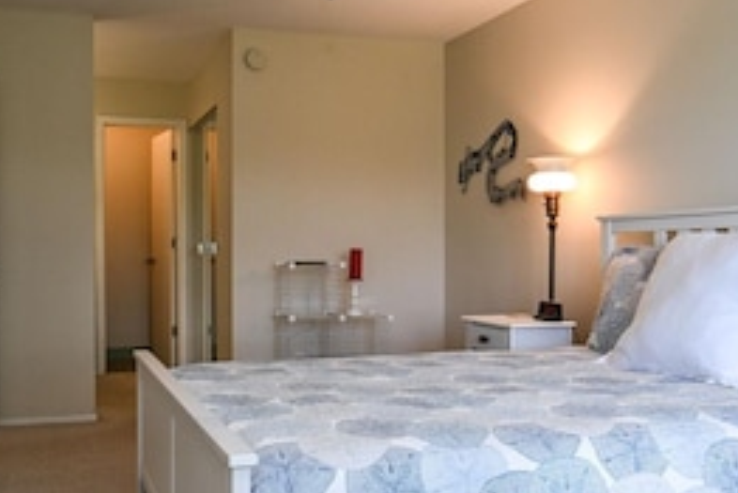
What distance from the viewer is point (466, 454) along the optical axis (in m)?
1.75

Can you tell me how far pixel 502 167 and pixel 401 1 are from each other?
1.12 meters

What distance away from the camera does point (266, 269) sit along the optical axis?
5090mm

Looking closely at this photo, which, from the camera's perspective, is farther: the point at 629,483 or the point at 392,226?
the point at 392,226

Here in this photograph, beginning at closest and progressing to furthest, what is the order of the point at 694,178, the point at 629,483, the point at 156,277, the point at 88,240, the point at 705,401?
the point at 629,483
the point at 705,401
the point at 694,178
the point at 88,240
the point at 156,277

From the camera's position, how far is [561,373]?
106 inches

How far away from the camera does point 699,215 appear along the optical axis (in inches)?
126

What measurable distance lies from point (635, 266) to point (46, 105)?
3.34 meters

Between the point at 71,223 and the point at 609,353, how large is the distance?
3.20m

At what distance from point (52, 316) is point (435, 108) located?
2816 millimetres

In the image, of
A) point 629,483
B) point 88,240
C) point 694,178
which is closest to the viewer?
point 629,483

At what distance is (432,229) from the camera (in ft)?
18.0

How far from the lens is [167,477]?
241cm

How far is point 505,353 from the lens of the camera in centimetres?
323

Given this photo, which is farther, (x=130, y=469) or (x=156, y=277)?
(x=156, y=277)

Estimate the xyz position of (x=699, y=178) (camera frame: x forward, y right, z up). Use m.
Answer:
(3.40, 1.35, 0.28)

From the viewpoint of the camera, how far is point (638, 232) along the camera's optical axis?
3.82 m

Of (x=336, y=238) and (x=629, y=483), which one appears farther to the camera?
(x=336, y=238)

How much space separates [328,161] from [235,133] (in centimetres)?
64

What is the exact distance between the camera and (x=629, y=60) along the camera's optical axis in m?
3.77

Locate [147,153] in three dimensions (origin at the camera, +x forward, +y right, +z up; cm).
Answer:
(768, -216, 90)

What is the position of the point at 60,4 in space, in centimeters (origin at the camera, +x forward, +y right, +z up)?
(441, -174, 136)

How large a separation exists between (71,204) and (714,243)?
351cm
